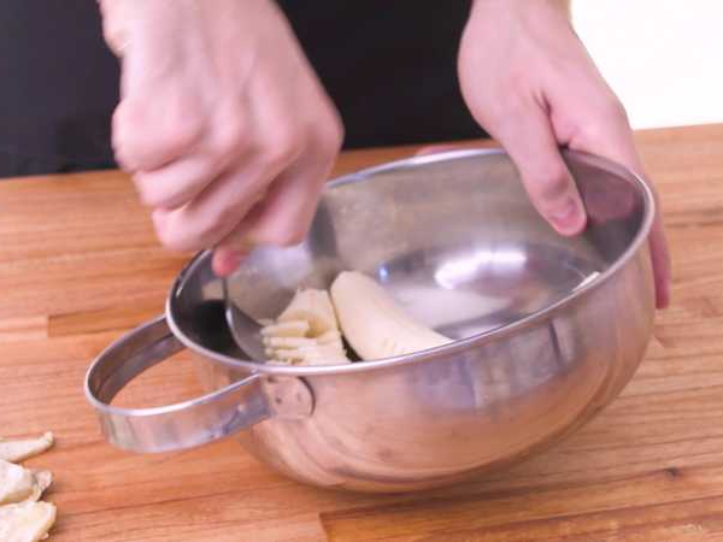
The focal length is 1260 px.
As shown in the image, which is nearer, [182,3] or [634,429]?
[182,3]

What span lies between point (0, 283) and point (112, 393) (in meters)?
0.34

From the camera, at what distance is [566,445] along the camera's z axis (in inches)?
29.5

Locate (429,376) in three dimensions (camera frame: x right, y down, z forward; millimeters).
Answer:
(33, 51, 605)

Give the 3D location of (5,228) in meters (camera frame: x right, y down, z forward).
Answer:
(-0.30, -0.04, 1.07)

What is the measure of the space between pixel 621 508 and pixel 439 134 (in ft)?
1.93

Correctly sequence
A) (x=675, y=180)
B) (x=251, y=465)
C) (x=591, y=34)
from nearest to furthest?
(x=251, y=465)
(x=675, y=180)
(x=591, y=34)

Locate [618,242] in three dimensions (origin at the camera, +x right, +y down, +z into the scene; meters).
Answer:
(0.17, -0.02, 0.81)

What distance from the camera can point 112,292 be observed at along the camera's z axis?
0.97 meters

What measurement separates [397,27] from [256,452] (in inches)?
22.5

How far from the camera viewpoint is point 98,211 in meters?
1.09

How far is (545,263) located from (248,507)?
28cm

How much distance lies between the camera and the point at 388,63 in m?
1.16

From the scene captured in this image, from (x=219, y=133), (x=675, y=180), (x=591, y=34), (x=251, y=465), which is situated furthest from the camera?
(x=591, y=34)

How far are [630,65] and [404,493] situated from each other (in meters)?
2.67

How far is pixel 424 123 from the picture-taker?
120 cm

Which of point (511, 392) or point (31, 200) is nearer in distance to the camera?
point (511, 392)

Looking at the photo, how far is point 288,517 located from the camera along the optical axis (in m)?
0.71

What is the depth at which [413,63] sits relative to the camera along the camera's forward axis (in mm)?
1168

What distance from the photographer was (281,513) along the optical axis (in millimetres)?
713

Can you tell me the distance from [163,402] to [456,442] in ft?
0.90

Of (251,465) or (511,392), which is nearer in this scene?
(511,392)

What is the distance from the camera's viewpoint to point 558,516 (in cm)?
69
